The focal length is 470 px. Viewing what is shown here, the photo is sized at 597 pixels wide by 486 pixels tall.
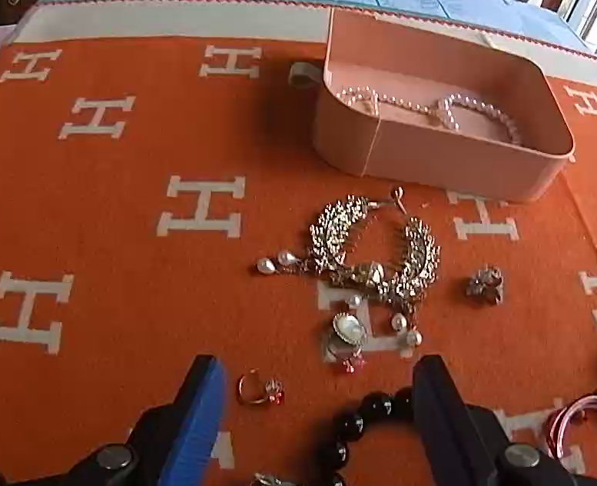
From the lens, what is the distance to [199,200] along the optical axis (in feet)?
0.889

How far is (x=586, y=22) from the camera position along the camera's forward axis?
812 mm

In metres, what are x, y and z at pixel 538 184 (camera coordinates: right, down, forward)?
(0.160, -0.039, 0.287)

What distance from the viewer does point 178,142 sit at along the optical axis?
0.296 meters

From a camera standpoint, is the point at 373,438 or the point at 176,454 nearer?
the point at 176,454

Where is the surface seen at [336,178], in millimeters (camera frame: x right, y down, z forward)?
(24, -40, 293)

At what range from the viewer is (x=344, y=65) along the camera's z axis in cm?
36.6

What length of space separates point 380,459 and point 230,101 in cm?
25.3

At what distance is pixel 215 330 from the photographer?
0.740 feet

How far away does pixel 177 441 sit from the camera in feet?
0.283

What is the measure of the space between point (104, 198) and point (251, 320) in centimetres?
11.7

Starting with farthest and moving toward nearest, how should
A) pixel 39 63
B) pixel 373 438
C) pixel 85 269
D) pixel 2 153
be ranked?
pixel 39 63
pixel 2 153
pixel 85 269
pixel 373 438

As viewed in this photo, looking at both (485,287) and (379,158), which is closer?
(485,287)

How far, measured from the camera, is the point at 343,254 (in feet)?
0.844

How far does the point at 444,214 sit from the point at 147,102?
0.218m

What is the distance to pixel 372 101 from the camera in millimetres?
339

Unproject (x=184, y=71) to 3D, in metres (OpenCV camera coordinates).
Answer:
(-0.089, -0.131, 0.342)

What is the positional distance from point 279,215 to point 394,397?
12.1cm

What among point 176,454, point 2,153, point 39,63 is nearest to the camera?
point 176,454

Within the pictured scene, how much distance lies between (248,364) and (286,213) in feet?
0.307

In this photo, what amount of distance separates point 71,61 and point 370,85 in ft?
0.811

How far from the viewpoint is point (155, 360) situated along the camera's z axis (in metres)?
0.213

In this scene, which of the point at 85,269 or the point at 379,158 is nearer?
the point at 85,269
